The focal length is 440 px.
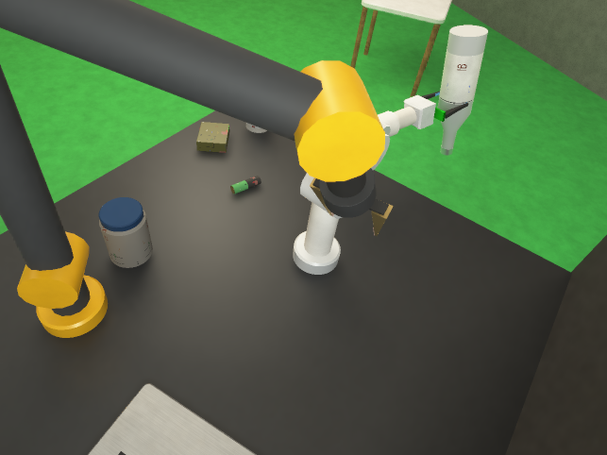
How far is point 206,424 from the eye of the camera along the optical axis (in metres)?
0.642

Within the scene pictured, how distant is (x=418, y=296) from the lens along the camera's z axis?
85.5 cm

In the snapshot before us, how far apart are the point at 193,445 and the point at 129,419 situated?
10.2cm

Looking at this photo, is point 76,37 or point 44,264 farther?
point 44,264

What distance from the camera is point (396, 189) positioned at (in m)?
1.055

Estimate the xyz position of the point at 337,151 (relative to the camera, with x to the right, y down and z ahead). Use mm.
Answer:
(31, -70, 401)

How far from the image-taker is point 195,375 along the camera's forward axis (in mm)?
699

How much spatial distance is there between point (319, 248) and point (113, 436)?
17.57 inches

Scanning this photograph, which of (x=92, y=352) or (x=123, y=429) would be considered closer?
(x=123, y=429)

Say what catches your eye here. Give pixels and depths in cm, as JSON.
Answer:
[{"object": "jar", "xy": [126, 232], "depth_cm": 74.3}, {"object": "battery", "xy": [245, 184], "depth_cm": 97.8}, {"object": "bottle", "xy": [460, 77], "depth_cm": 96.6}, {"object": "box", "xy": [212, 137], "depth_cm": 106.3}]

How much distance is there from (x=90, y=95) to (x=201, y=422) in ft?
6.860

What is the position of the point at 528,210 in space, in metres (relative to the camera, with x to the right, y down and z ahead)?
(0.999, -0.077, 2.005)

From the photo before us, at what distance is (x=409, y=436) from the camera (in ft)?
2.236

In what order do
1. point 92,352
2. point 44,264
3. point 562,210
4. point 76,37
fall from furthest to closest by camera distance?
1. point 562,210
2. point 92,352
3. point 44,264
4. point 76,37

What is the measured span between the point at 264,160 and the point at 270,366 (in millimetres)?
524

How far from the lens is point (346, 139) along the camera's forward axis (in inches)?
15.43

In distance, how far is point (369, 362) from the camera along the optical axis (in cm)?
75.3

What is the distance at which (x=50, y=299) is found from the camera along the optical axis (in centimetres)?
63.8
